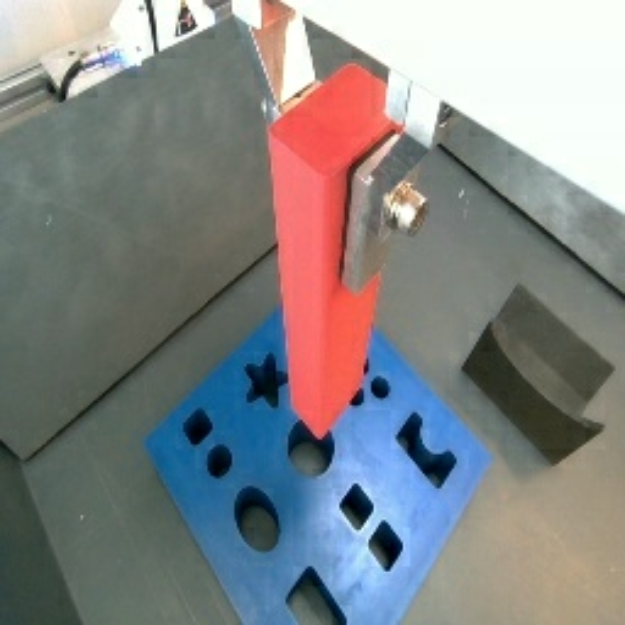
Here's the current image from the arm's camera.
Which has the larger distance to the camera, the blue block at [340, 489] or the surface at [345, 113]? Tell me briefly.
That's the blue block at [340, 489].
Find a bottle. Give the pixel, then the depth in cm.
I don't see the bottle anywhere in the frame.
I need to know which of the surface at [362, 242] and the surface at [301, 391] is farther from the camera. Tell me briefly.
It's the surface at [301, 391].
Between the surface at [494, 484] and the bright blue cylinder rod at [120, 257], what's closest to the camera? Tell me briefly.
I don't see a bright blue cylinder rod.
